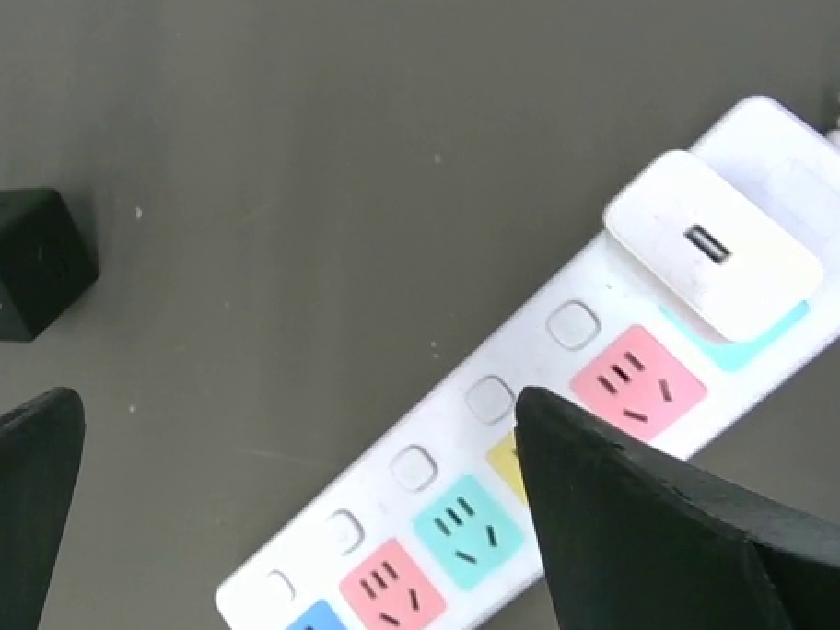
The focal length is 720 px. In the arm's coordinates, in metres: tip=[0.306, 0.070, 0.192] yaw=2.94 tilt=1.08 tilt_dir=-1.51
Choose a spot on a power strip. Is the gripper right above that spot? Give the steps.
Power strip: pixel (417, 542)
Spot straight below the gripper: (466, 407)
Gap right in the image ≈ -0.022 m
Gap up in the image ≈ -0.053 m
Image right, in the arm's axes = (cos(yaw), sin(yaw)) = (cos(2.94), sin(2.94)) = (-0.980, 0.200)
Image up, in the arm's axes = (-sin(yaw), cos(yaw)) = (-0.200, -0.980)
Move = gap right × image right + gap up × image up = -0.022 × (-0.980, 0.200) + (-0.053) × (-0.200, -0.980) = (0.032, 0.048) m
Goal = tip + move = (0.306, 0.070) + (0.032, 0.048) = (0.338, 0.118) m
Distance to move = √(0.032² + 0.048²) = 0.058 m
Lined up (within 0.02 m)? 0.058 ≥ 0.02, so no
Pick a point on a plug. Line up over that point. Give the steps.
Plug: pixel (719, 253)
Spot straight below the gripper: (466, 407)
Gap right in the image ≈ 0.087 m
Gap up in the image ≈ 0.041 m
Image right, in the arm's axes = (cos(yaw), sin(yaw)) = (cos(2.94), sin(2.94)) = (-0.980, 0.200)
Image up, in the arm's axes = (-sin(yaw), cos(yaw)) = (-0.200, -0.980)
Move = gap right × image right + gap up × image up = 0.087 × (-0.980, 0.200) + 0.041 × (-0.200, -0.980) = (-0.093, -0.023) m
Goal = tip + move = (0.306, 0.070) + (-0.093, -0.023) = (0.213, 0.047) m
Distance to move = √((-0.093)² + (-0.023)²) = 0.096 m
Lined up before the move (within 0.02 m)? 0.096 ≥ 0.02, so no
